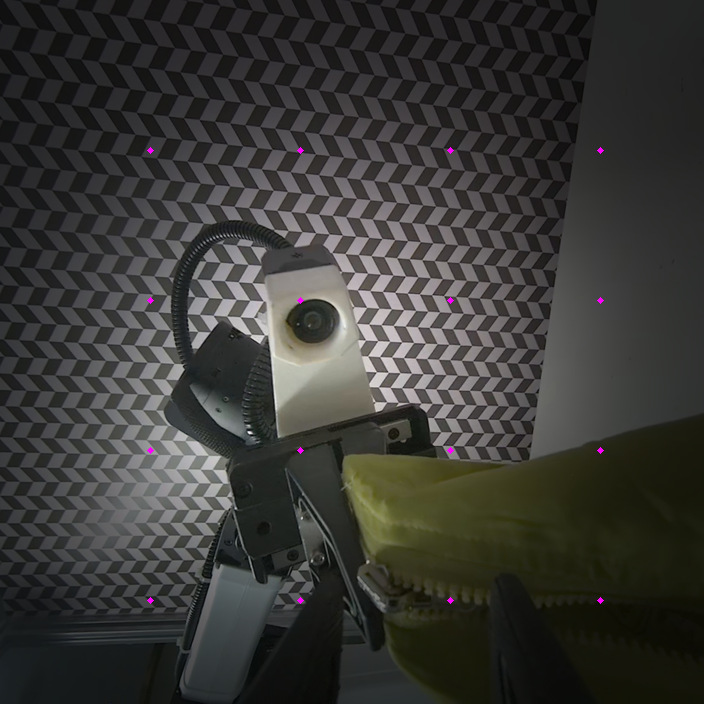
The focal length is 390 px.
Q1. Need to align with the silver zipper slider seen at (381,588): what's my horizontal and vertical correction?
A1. 3 mm left, then 30 mm down

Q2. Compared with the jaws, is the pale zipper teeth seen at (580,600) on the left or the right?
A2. right

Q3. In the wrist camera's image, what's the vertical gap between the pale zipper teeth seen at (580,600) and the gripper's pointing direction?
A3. 24 mm down

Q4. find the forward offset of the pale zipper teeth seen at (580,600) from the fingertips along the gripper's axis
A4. 12 mm

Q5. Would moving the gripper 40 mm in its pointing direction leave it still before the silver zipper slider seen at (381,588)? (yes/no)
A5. no

